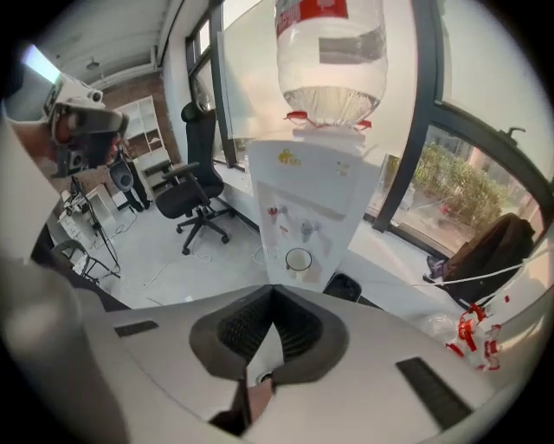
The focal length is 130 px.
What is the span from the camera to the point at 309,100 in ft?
0.65

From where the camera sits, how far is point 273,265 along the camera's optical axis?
63.0 centimetres

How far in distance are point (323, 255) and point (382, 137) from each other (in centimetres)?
68.1

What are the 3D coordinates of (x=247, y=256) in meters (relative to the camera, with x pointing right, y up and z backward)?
(-0.248, -0.310, -1.053)

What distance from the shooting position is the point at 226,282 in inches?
35.16

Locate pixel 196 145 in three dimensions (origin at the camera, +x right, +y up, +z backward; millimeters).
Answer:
(-680, 629, -924)

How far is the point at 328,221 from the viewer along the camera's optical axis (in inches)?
10.43

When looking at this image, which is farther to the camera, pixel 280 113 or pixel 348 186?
pixel 280 113

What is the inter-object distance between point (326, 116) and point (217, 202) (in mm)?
1635

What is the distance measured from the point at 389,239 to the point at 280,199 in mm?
688

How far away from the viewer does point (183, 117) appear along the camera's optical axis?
2.665 ft

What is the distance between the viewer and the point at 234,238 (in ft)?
3.94

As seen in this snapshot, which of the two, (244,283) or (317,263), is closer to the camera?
(317,263)

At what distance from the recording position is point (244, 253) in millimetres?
1073

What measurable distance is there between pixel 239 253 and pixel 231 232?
27.2 centimetres

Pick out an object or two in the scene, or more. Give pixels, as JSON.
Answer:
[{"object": "white water dispenser", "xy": [311, 208]}, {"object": "white cup", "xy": [298, 259]}]

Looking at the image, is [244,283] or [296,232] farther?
[244,283]

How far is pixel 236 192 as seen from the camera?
1.16m
